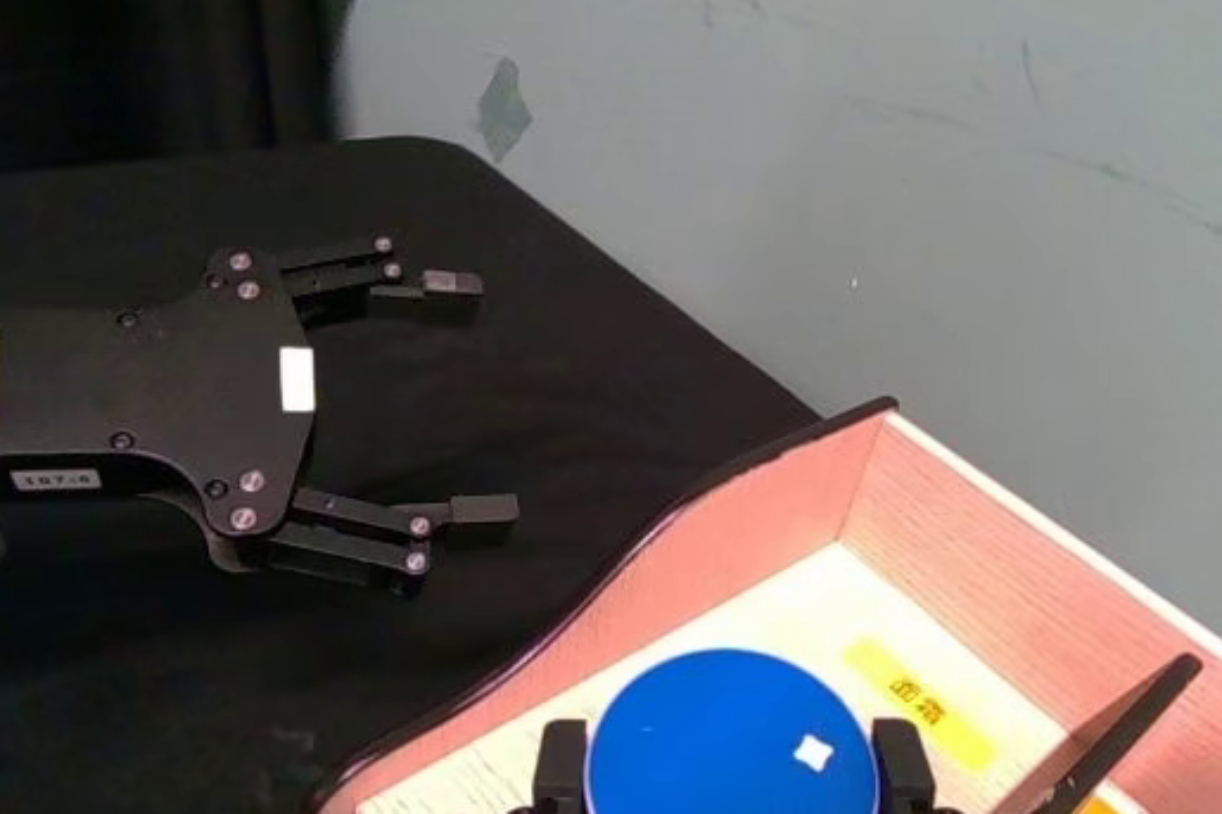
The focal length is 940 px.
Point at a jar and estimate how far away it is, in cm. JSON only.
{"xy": [724, 781], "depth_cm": 14.7}
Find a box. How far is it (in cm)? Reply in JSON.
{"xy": [978, 575], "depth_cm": 27.5}
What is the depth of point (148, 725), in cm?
30.9
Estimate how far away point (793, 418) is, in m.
0.524
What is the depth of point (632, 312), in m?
0.582
